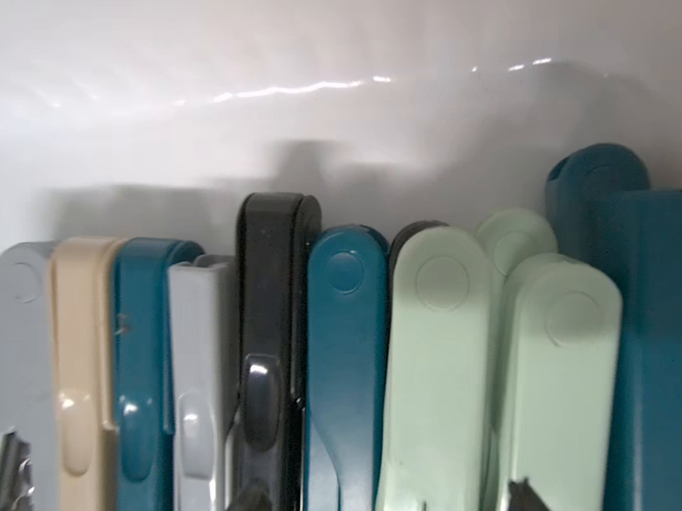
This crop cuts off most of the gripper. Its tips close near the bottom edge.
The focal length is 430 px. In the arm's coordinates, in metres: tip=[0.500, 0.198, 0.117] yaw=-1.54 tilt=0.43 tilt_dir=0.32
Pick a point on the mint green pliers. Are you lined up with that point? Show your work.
Mint green pliers: at (432, 371)
Going straight down, the gripper lands at: (414, 417)
Gap right in the image ≈ 0.005 m
Gap up in the image ≈ 0.015 m
Image right, in the arm's axes = (cos(yaw), sin(yaw)) = (cos(-1.54), sin(-1.54)) = (0.031, -1.000)
Image up, in the arm's axes = (-sin(yaw), cos(yaw)) = (1.000, 0.031)
Move = gap right × image right + gap up × image up = 0.005 × (0.031, -1.000) + 0.015 × (1.000, 0.031) = (0.015, -0.005) m
Goal = tip + move = (0.500, 0.198) + (0.015, -0.005) = (0.515, 0.193) m
Length of the move = √(0.015² + (-0.005)²) = 0.016 m
Lined up (within 0.02 m)? 0.016 < 0.02, so yes
